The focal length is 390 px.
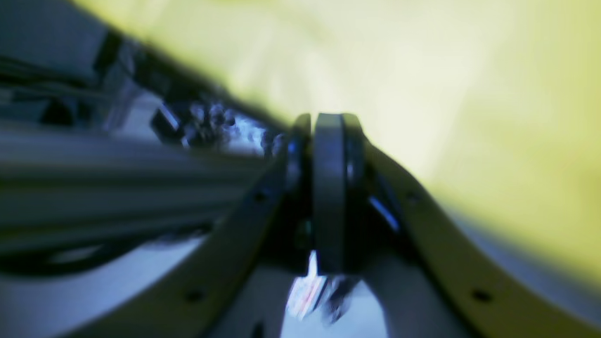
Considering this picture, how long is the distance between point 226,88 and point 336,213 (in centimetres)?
19.6

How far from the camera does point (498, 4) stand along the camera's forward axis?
0.656 ft

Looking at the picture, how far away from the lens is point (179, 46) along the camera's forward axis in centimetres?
28.0

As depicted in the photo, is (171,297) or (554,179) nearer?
(171,297)

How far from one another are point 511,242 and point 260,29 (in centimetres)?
20.0

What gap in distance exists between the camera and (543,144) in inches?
7.52

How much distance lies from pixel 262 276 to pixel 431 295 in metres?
0.031

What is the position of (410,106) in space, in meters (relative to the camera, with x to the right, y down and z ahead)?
(0.064, -0.036, 0.218)

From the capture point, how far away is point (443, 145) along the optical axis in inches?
8.28

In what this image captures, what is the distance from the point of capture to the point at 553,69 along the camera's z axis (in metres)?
0.190

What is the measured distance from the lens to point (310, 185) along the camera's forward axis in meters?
0.093

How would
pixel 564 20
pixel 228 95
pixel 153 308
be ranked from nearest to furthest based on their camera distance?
pixel 153 308 < pixel 564 20 < pixel 228 95

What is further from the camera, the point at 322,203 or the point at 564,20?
the point at 564,20

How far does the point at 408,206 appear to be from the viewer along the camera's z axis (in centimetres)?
7.9

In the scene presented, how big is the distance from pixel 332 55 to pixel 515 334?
20.9 cm

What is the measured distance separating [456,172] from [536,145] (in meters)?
0.043

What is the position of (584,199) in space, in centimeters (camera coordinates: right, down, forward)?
(14.4, 1.6, 18.4)

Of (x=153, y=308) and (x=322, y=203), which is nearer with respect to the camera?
(x=153, y=308)

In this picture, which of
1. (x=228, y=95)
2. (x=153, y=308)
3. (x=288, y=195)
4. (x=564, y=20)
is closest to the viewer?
(x=153, y=308)

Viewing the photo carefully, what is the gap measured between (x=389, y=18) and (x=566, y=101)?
4.22 inches

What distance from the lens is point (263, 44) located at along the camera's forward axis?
0.255 metres

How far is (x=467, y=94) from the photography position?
20.6cm

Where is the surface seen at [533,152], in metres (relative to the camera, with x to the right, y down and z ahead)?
(0.123, -0.009, 0.193)
